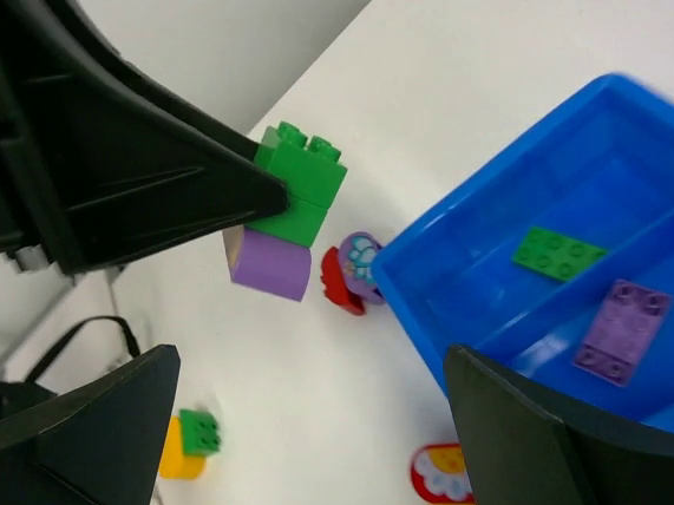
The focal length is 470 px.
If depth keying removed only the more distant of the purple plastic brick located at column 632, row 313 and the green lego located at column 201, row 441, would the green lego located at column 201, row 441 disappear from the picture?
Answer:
Yes.
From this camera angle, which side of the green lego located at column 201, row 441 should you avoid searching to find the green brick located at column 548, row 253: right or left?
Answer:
Left.
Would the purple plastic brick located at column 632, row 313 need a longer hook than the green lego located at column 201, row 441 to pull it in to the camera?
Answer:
No.
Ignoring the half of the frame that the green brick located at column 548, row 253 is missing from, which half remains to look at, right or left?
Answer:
Right.
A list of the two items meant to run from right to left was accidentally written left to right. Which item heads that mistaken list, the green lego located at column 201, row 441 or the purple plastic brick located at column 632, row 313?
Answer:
The green lego.
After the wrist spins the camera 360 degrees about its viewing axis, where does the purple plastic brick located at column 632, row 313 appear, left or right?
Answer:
Right.
